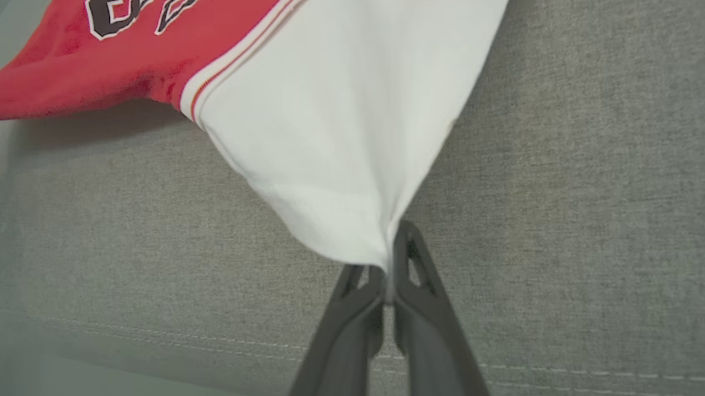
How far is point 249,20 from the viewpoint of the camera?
0.182 meters

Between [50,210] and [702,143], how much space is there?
35.6 centimetres

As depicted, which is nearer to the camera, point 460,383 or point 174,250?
point 460,383

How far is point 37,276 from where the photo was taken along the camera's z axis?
0.933 feet

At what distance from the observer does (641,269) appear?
11.2 cm

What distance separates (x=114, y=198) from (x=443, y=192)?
0.656 ft

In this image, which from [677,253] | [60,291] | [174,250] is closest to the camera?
[677,253]

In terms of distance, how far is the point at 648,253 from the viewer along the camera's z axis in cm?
11.2

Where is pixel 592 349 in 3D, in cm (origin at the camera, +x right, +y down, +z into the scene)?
(7.1, 4.5, 11.7)

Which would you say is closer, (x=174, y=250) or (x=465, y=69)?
(x=465, y=69)

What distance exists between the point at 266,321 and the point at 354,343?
11.8 centimetres

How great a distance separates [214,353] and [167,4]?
0.200m

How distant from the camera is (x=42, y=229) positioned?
290 millimetres

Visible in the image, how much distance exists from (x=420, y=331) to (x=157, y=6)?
266 mm

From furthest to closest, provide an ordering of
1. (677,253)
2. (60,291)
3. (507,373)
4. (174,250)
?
(60,291)
(174,250)
(507,373)
(677,253)

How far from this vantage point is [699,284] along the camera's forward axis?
0.105m

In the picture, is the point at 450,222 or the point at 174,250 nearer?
the point at 450,222

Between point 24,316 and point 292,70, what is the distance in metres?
0.284

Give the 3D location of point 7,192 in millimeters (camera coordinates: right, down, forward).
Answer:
(-278, -4, 334)

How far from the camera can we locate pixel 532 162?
13.1cm

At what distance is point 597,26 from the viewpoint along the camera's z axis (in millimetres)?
129

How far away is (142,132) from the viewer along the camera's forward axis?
9.68 inches

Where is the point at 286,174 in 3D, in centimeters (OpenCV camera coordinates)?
(-2.0, -0.7, 12.9)
